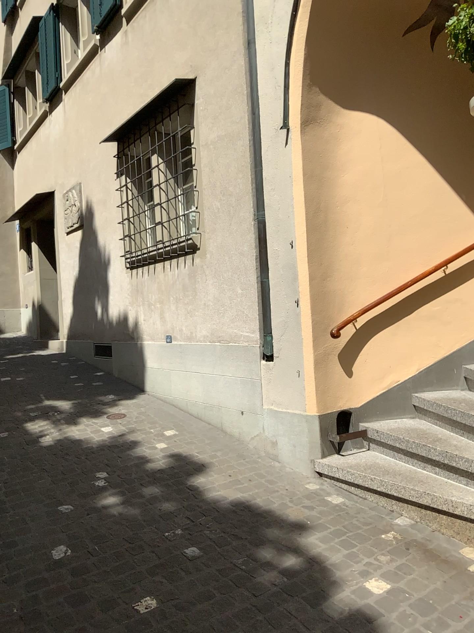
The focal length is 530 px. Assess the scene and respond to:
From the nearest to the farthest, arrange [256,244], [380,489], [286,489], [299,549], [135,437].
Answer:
[299,549]
[380,489]
[286,489]
[256,244]
[135,437]

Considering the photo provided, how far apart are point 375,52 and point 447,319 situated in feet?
6.66

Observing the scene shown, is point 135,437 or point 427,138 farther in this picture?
point 135,437

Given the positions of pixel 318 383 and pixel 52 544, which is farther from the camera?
pixel 318 383

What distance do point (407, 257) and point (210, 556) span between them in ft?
8.17

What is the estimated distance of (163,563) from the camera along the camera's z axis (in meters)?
2.63

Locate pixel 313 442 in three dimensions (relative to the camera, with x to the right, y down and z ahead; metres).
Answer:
(0.53, 0.90, 3.71)

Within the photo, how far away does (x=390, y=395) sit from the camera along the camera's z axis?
3871 mm

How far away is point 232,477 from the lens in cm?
358

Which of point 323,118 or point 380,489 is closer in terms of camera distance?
point 380,489

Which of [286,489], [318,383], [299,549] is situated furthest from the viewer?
[318,383]

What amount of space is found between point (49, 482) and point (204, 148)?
295 centimetres

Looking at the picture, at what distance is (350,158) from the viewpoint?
385cm

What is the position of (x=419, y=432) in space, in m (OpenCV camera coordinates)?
(1.12, 0.73, 3.25)

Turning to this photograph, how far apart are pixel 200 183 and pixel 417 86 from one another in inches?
75.3

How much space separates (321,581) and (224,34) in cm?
398

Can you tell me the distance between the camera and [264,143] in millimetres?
3900

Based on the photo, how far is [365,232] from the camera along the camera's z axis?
387 cm

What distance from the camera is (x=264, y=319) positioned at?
3.97 m

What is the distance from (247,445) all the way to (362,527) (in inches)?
56.3

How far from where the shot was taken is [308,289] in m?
3.69

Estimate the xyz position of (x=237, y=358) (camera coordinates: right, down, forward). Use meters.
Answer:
(-0.01, 0.36, 4.29)

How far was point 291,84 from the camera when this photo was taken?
3562 millimetres
